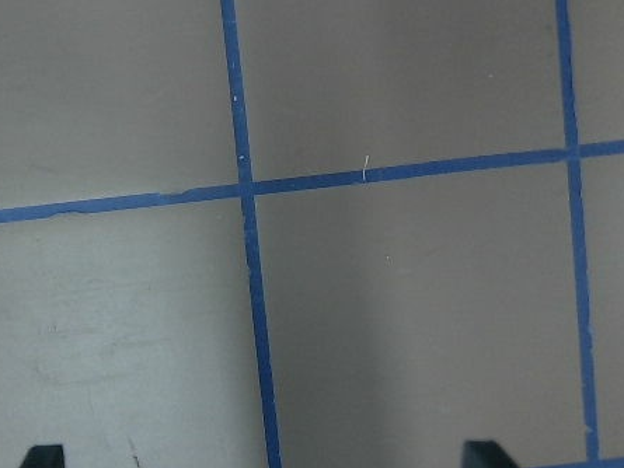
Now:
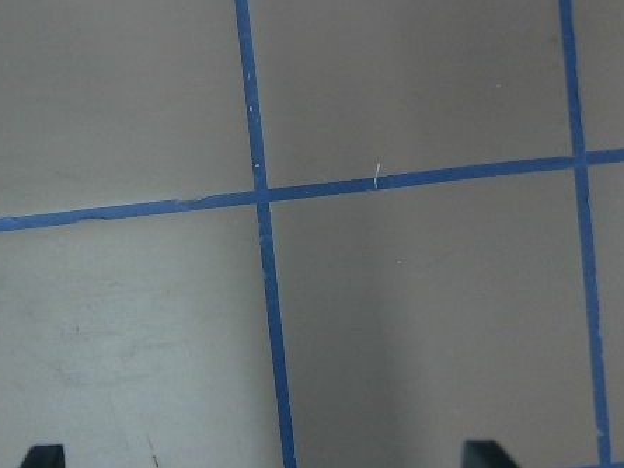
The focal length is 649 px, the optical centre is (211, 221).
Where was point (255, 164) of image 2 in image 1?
[240, 156]
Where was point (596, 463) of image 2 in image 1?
[584, 459]
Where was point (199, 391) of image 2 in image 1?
[182, 390]
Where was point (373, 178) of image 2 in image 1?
[361, 171]
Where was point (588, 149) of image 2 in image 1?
[581, 141]
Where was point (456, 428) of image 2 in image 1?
[443, 425]
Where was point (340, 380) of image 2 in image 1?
[325, 378]
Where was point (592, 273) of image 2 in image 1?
[583, 269]
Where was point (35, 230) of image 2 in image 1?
[10, 224]
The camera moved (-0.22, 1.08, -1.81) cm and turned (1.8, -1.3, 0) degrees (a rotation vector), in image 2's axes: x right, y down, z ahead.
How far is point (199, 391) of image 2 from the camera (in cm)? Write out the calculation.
In image 1: (182, 390)
Lens distortion: small
Corrected for the turn = (182, 390) rotated by (-1.8, 1.3, 0) degrees = (197, 412)
Parallax in y = 412 - 391 = 21 px
Pixels from centre = 412 - 221 = 191 px
Depth = (focal length × move down - pixels from centre × move ahead) / parallax = (649 × 1.08 - 191 × (-1.81)) / 21 = (700.92 - (-345.71)) / 21 = 1046.63 / 21 = 49.8 cm
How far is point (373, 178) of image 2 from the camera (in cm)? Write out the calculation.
In image 1: (361, 171)
Lens distortion: small
Corrected for the turn = (361, 171) rotated by (-1.8, 1.3, 0) degrees = (376, 191)
Parallax in y = 191 - 178 = 13 px
Pixels from centre = 191 - 221 = -30 px
Depth = (focal length × move down - pixels from centre × move ahead) / parallax = (649 × 1.08 - (-30) × (-1.81)) / 13 = (700.92 - 54.3) / 13 = 646.62 / 13 = 49.7 cm
